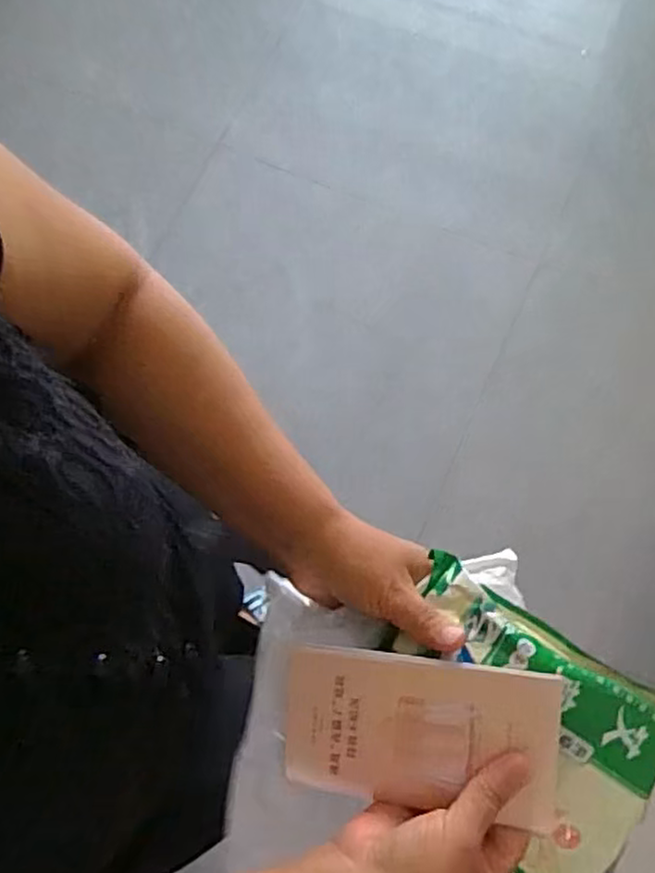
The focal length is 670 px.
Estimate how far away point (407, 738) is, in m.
0.394
